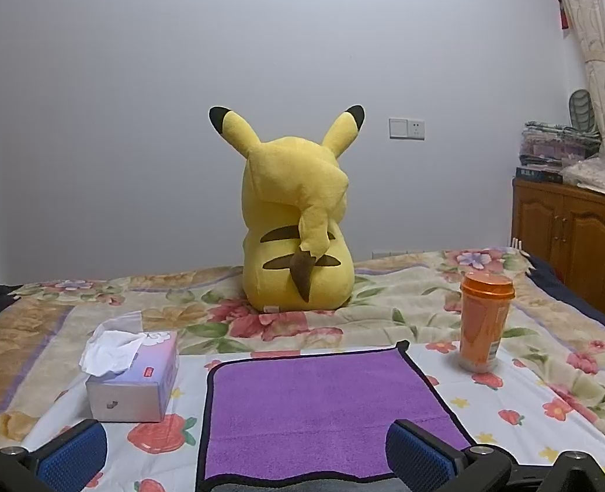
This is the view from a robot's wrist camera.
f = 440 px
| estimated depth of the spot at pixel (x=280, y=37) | 173.5 centimetres |
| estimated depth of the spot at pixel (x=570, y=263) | 161.4 centimetres |
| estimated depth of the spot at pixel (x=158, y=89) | 169.2 centimetres |
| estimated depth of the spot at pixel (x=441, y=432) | 44.0 centimetres |
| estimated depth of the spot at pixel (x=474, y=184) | 199.7 centimetres |
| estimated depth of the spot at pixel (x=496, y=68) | 188.5 centimetres |
